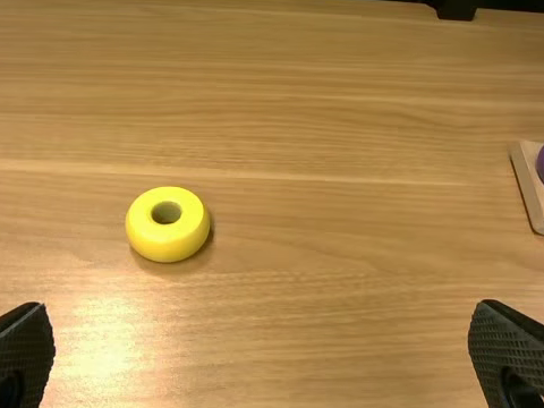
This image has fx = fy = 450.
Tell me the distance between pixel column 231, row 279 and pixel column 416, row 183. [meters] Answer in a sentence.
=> The segment joining pixel column 231, row 279 and pixel column 416, row 183 has a length of 0.159 m.
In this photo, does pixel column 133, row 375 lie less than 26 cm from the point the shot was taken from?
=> Yes
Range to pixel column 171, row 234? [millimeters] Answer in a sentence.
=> From where the picture was taken, pixel column 171, row 234 is about 245 mm away.
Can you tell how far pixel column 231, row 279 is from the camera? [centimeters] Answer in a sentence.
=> The range from the camera to pixel column 231, row 279 is 25.2 cm.
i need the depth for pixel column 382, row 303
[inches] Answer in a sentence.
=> Relative to the camera, pixel column 382, row 303 sits at a depth of 9.9 in.
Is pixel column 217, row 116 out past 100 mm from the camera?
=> Yes
